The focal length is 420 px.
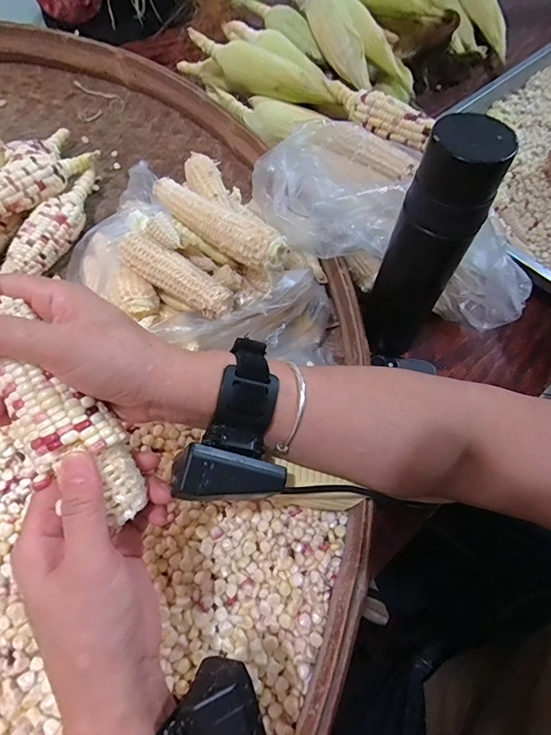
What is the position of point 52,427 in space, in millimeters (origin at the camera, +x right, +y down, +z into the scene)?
(-122, 33, 233)

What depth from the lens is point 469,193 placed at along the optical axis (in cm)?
29.1

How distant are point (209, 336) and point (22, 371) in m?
0.165

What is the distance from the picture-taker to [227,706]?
0.207 metres

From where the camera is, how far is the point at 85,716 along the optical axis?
0.642 ft

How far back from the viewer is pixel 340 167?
0.517 metres

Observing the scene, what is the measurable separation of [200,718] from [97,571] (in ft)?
0.289

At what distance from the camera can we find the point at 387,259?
1.295 ft

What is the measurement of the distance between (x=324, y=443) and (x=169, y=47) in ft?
2.749

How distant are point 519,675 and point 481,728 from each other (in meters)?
0.052

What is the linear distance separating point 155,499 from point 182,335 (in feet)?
0.479

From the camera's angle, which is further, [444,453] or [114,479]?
[444,453]

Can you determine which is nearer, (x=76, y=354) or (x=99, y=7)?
(x=76, y=354)

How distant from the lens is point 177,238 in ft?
1.215

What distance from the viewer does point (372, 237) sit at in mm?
408

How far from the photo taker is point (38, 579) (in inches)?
8.28

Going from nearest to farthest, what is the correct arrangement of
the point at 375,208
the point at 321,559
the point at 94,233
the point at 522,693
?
the point at 522,693 → the point at 321,559 → the point at 375,208 → the point at 94,233

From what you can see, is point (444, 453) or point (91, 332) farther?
point (444, 453)

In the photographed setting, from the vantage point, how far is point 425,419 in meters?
0.288

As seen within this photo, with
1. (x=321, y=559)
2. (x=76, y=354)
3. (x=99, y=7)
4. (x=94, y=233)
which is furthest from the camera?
(x=99, y=7)

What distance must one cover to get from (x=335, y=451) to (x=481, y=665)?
0.790 ft

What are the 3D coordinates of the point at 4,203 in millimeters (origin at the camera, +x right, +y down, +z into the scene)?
(-300, -182, 471)

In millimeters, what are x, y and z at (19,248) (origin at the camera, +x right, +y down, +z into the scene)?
(-285, -133, 473)
